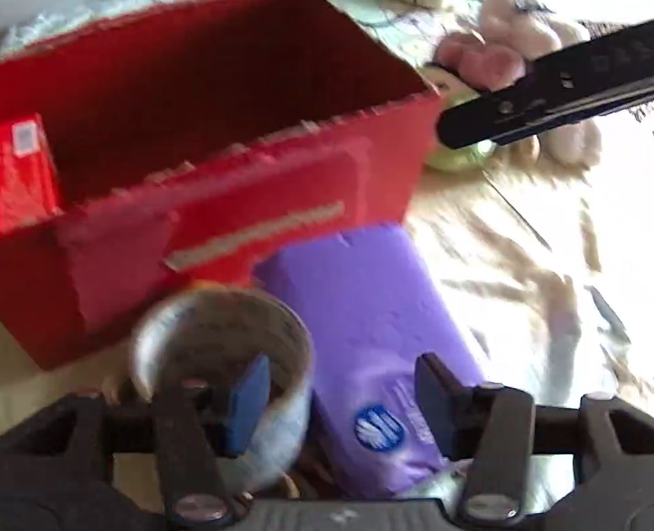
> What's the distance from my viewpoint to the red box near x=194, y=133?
About 42.7 centimeters.
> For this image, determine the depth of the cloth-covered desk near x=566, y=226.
About 40.5 centimeters.
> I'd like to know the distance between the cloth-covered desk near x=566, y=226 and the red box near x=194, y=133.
About 34.6 centimeters.
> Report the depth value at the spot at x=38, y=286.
About 23.0 centimeters.
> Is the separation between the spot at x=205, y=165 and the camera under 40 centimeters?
Yes.
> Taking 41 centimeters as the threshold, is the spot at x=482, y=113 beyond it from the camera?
No.
